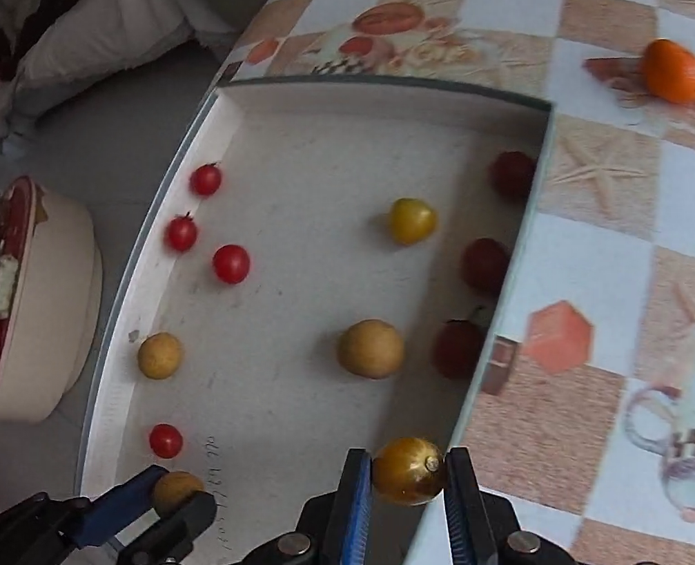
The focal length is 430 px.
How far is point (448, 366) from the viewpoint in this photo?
0.166 m

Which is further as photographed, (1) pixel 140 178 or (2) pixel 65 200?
(1) pixel 140 178

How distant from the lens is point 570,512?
0.464 ft

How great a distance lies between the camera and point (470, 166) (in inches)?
7.98

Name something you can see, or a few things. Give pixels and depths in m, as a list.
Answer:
- yellow cherry tomato (409, 470): 0.103 m
- tray (312, 175): 0.239 m
- checkered tablecloth (658, 196): 0.163 m

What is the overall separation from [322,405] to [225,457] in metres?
0.066

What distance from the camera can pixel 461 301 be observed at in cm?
18.4

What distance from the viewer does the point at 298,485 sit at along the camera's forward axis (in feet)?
0.617

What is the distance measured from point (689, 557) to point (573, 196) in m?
0.180

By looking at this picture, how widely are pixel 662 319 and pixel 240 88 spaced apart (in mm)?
270

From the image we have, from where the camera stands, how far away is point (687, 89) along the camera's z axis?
0.150m

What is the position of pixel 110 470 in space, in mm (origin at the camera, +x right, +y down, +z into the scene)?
(-171, 120, 243)

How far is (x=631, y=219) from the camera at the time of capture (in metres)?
0.166

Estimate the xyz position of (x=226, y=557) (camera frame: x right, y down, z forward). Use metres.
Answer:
(-0.073, 0.146, 0.193)

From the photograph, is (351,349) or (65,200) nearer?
(351,349)

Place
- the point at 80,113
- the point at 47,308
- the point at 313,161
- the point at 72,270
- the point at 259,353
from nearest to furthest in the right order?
the point at 259,353
the point at 313,161
the point at 47,308
the point at 72,270
the point at 80,113

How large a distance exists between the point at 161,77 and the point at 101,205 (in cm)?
55.5

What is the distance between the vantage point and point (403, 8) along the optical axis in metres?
0.264
